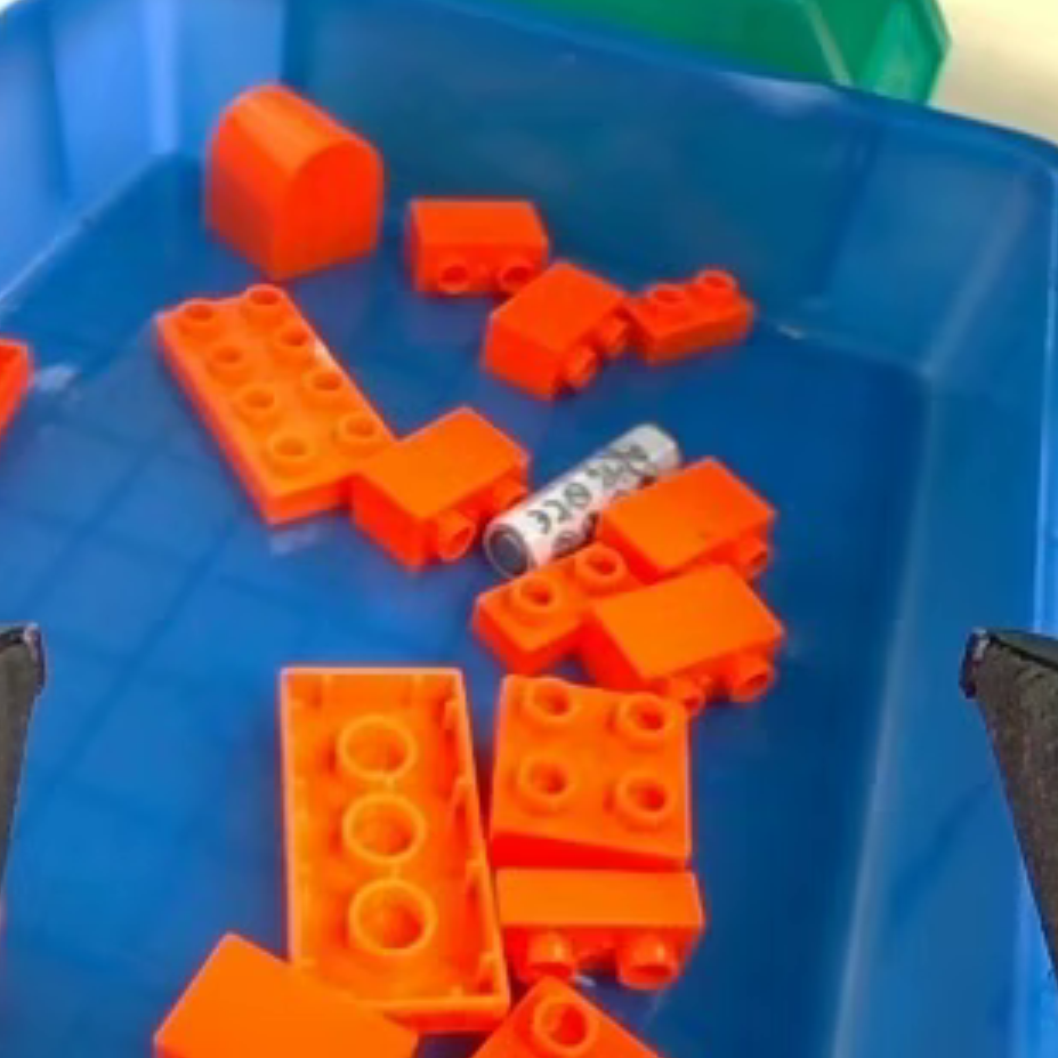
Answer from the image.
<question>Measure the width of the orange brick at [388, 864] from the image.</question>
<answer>0.030 m</answer>
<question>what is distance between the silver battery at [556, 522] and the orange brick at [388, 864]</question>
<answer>0.081 m</answer>
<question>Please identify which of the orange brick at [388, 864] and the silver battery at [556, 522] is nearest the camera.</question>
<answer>the orange brick</answer>
